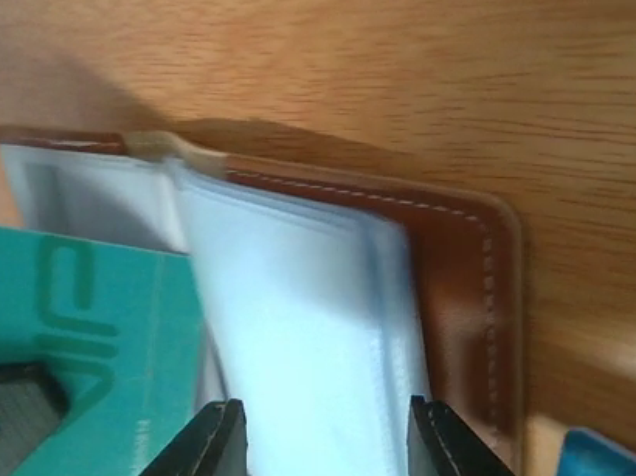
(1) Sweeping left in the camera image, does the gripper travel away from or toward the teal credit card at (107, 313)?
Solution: Toward
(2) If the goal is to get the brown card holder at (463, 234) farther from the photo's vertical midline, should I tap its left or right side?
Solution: Left
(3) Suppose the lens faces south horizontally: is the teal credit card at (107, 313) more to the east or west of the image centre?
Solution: East
